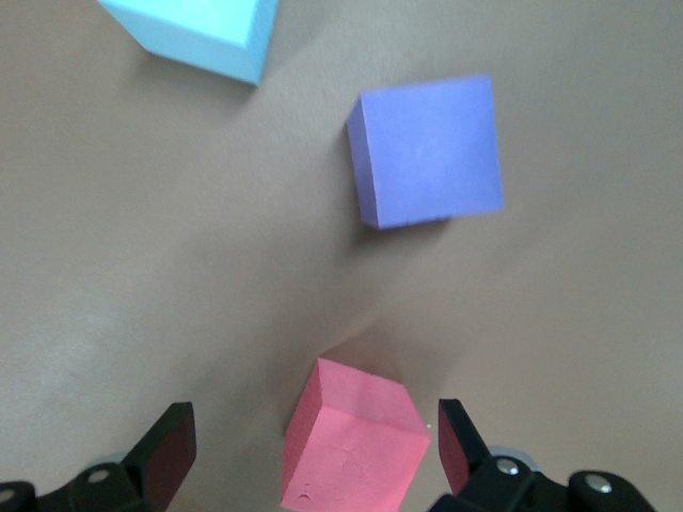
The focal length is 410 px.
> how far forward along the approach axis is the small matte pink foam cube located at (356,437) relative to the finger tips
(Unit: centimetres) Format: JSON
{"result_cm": 3.6}
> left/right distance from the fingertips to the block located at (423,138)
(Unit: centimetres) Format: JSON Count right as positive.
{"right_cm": 4.6}
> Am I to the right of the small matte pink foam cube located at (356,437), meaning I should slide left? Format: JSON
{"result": false}
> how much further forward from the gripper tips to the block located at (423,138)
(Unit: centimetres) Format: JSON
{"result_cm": 3.1}
